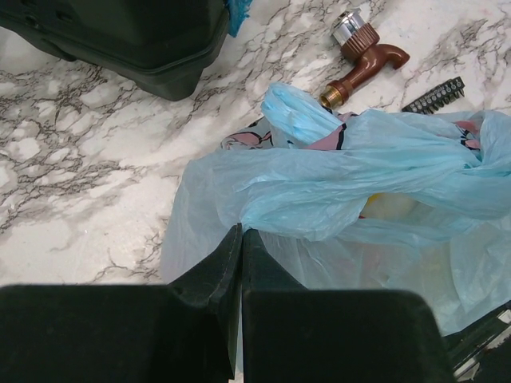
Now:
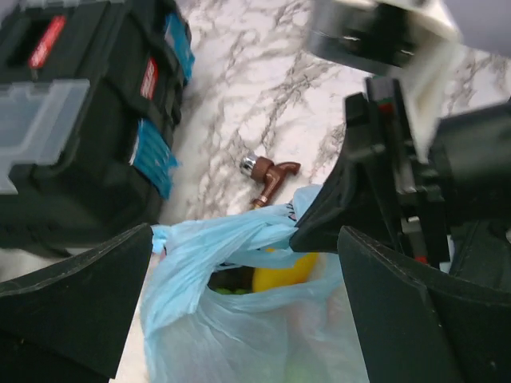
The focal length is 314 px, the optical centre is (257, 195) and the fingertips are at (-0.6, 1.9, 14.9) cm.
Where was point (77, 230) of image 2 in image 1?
[102, 37]
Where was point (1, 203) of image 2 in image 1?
out of view
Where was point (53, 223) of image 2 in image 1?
[66, 8]
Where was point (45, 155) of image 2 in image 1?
out of view
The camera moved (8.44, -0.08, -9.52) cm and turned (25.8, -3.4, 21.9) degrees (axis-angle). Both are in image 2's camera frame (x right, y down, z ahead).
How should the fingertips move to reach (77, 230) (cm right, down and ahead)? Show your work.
In image 1: (102, 37)
Lens distortion: small
Without the rotation = (102, 37) rotated by (-25.8, 3.4, -21.9) degrees = (117, 246)
Shift in x = 117 - 77 = 40 px
Pixels from centre = 117 - 257 = -140 px
Depth = (focal length * move right - pixels from centre * move ahead) / shift = (314 * 8.44 - (-140) * (-9.52)) / 40 = (2650.16 - 1332.8) / 40 = 1317.36 / 40 = 32.9 cm
Right of the camera: about -19.0 cm
Down from the camera: about 3.8 cm
Offset = (right, down, depth) - fingertips = (-19.0, 3.8, 32.9) - (-0.6, 1.9, 14.9) = (-18.4, 1.9, 18.0) cm
Is that point where the fingertips would close? no
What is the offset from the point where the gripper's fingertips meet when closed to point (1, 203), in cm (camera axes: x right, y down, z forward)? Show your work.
In image 1: out of view, so can't triangulate
Estimated depth: about 28.5 cm
Right of the camera: about -23.6 cm
Down from the camera: about 0.7 cm
Offset = (right, down, depth) - fingertips = (-23.6, 0.7, 28.5) - (-0.6, 1.9, 14.9) = (-23.0, -1.2, 13.6) cm
Is that point where the fingertips would close? no
